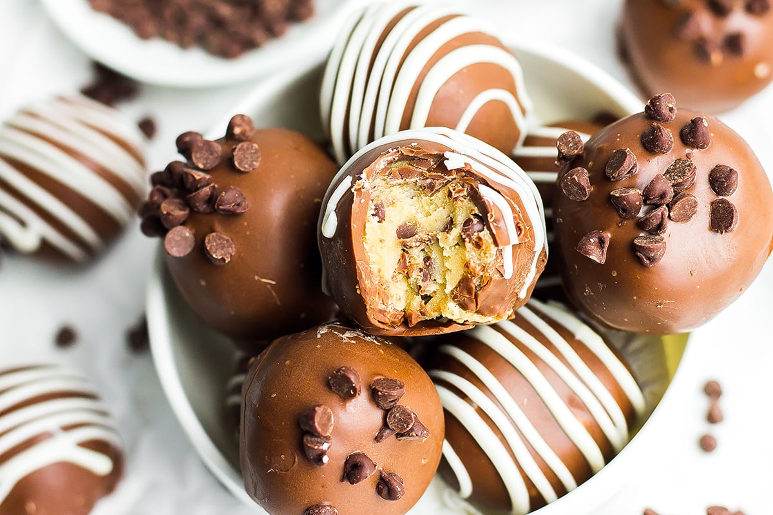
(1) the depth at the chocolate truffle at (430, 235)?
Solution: It's 0.190 m away.
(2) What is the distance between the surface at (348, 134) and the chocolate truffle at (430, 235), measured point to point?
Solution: About 0.035 m.
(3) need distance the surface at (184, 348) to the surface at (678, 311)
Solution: They're about 0.095 m apart.
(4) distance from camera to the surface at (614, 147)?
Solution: 0.193 m.
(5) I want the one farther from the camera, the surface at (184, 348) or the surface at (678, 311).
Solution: The more distant is the surface at (184, 348).
